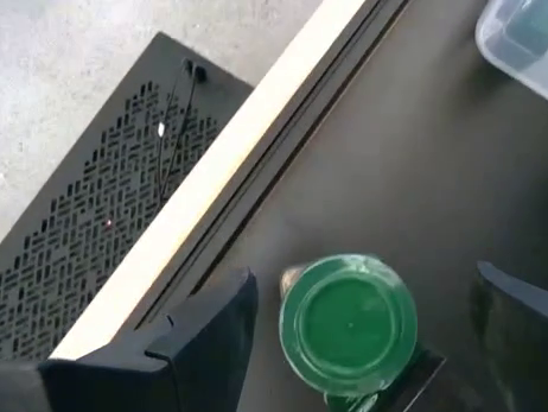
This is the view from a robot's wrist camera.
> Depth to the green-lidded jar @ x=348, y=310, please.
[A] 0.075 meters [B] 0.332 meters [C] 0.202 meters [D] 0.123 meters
[D]
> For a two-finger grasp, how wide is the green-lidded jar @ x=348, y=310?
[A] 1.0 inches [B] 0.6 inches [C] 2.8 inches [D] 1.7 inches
[D]
